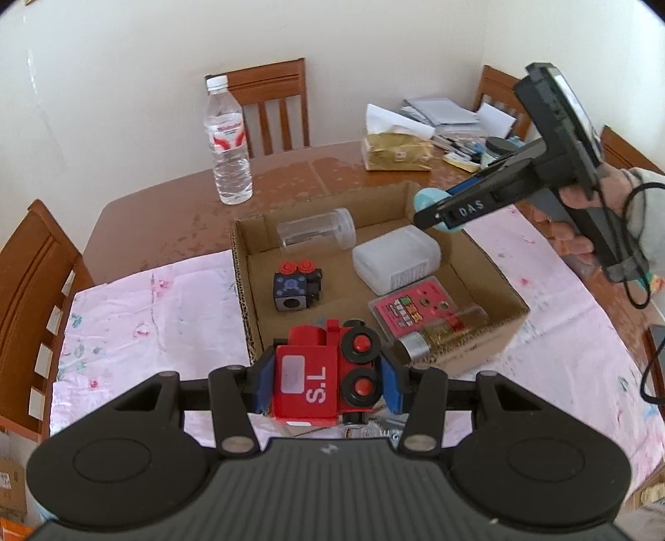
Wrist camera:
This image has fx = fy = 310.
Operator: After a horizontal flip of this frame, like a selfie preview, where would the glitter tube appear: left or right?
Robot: left
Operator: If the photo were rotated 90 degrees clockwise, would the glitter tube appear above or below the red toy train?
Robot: below
